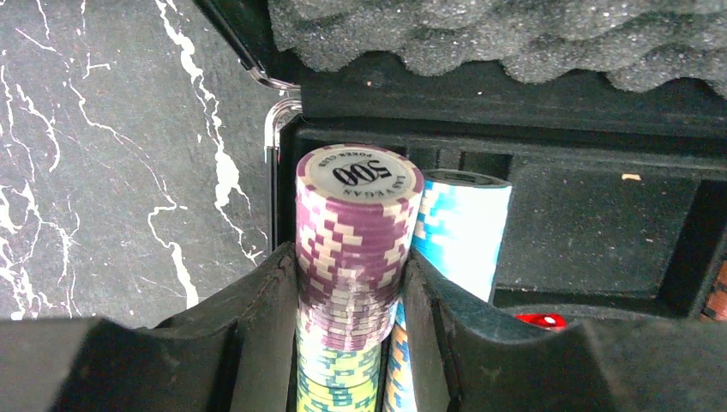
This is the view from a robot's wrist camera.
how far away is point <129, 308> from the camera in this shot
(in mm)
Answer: about 204 mm
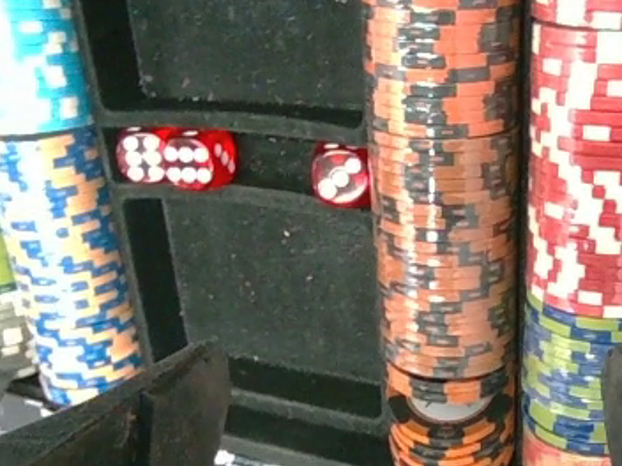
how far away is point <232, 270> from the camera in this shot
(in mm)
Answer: about 285 mm
